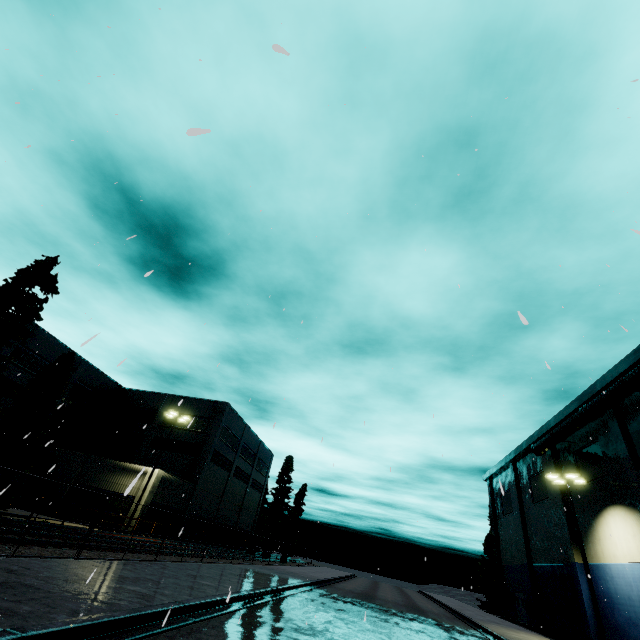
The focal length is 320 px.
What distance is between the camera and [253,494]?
53125 mm

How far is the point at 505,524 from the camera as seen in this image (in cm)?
4084

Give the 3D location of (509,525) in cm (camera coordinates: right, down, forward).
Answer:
(2345, 2543, 3959)

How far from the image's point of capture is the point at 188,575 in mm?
13312

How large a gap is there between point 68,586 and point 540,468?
3938cm

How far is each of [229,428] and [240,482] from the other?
10.7m

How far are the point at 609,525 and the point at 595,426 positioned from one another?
6.73 metres

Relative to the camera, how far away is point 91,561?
11.4m

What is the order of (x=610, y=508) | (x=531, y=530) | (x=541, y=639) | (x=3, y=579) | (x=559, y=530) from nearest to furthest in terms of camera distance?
(x=3, y=579) < (x=541, y=639) < (x=610, y=508) < (x=559, y=530) < (x=531, y=530)

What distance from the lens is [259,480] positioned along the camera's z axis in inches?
2179

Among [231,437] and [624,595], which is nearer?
[624,595]

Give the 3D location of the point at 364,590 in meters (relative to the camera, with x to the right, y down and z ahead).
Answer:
(4.36, 26.48, 31.33)

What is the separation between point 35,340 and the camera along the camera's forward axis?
33.5 metres

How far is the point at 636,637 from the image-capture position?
19.7 metres

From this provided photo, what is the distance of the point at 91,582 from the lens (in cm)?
846

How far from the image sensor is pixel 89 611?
6227 millimetres

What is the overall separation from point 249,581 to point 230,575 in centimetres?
124

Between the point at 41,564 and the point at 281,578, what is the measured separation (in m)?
16.3

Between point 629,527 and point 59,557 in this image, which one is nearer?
point 59,557

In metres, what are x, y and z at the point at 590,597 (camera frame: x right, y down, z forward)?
(20.30, 20.83, 24.02)

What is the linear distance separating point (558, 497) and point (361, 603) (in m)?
20.3

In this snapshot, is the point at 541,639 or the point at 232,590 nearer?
the point at 232,590

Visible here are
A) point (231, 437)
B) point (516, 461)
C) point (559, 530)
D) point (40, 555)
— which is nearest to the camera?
point (40, 555)
